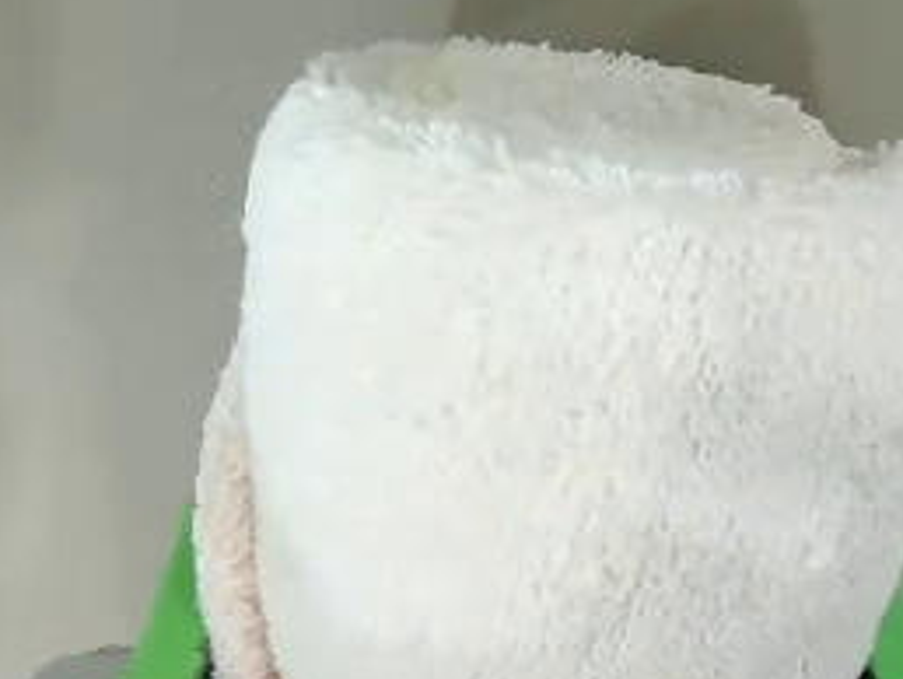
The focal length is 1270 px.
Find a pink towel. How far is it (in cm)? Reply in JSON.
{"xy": [575, 488], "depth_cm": 9.0}
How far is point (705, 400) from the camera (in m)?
0.09
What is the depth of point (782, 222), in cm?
8.8
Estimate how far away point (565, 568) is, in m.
0.09
